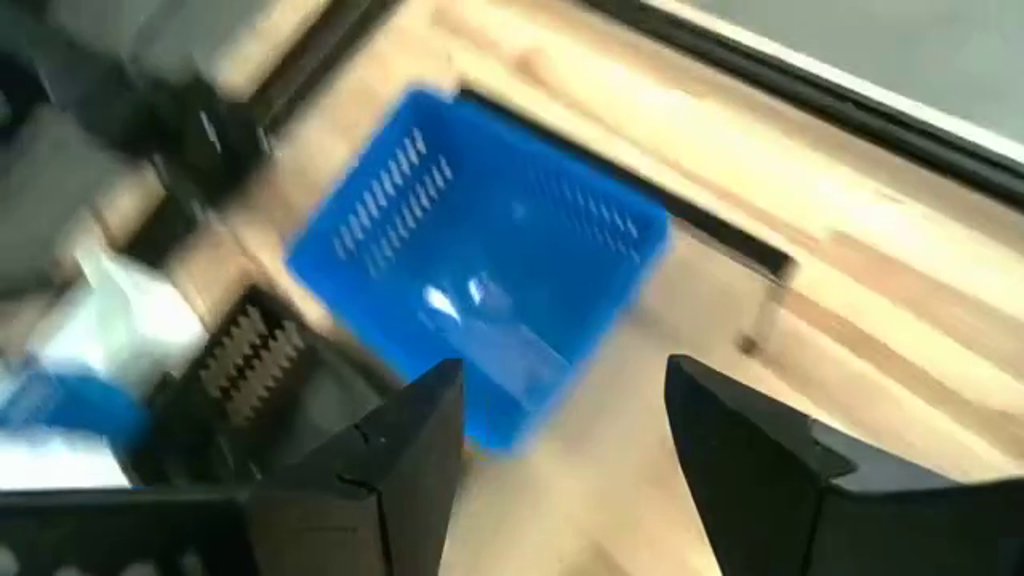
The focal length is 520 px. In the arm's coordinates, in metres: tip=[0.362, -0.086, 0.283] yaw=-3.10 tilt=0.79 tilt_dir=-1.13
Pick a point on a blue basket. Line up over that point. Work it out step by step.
Blue basket: at (477, 247)
Going straight down, the gripper lands at: (686, 449)
Offset right in the image ≈ -0.089 m
Offset up in the image ≈ 0.101 m
Image right, in the arm's axes = (cos(yaw), sin(yaw)) = (cos(-3.10), sin(-3.10)) = (-0.999, -0.042)
Image up, in the arm's axes = (-sin(yaw), cos(yaw)) = (0.042, -0.999)
Move = offset right × image right + offset up × image up = -0.089 × (-0.999, -0.042) + 0.101 × (0.042, -0.999) = (0.093, -0.097) m
Target = tip + move = (0.362, -0.086) + (0.093, -0.097) = (0.455, -0.183) m
Length of the move = √(0.093² + (-0.097)²) = 0.134 m
Lined up before moving (within 0.02 m)? 0.134 ≥ 0.02, so no
